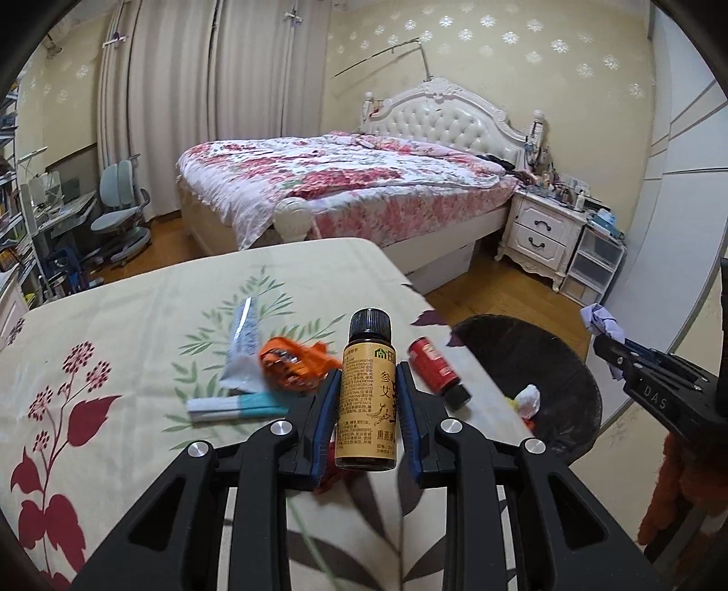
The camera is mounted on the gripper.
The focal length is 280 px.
In terms of distance from the camera, does the point at 152,175 exceed the small brown bottle at 367,400? -> yes
Between the tube at 244,341 and the teal-white box at 237,407, which is at greater depth? -> the tube
Guess how far the point at 249,251 is from the lens. (in millimeters) -> 403mm
Where along the depth axis is the point at 387,519, counting from the camera in millimeters? -> 141mm
distance camera the point at 399,113
(in millimeters) -> 2264mm
Which is closer to where the photo was taken from, the point at 400,495 or the point at 477,168? -> the point at 400,495
